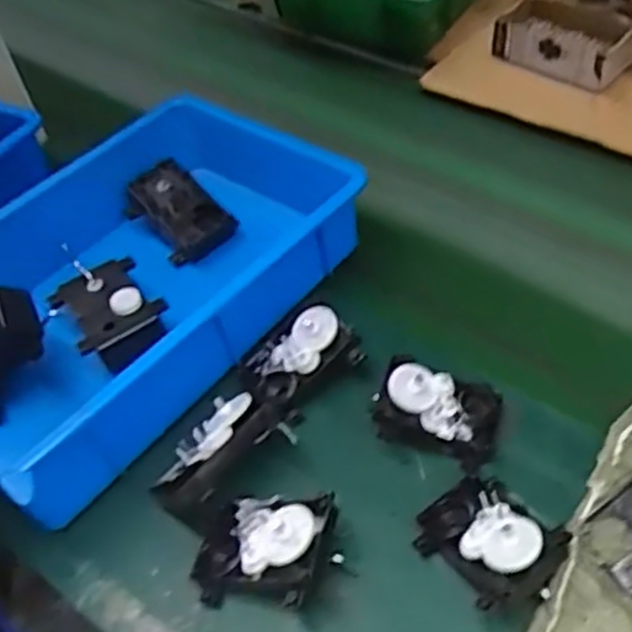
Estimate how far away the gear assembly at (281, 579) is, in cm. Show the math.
Opposite edges: (198, 552), (326, 552)
Actual size ≈ 9.3 cm
Size in the image = 326 - 198 = 128 px
Focal length ≈ 730 px
Distance = focal length × actual size / size in the image = 730 × 9.3 / 128 = 53.0 cm
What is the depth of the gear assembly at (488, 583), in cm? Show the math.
Opposite edges: (434, 500), (540, 598)
Actual size ≈ 10.5 cm
Size in the image = √((540 - 434)² + (598 - 500)²) = 144 px
Distance = focal length × actual size / size in the image = 730 × 10.5 / 144 = 53.2 cm
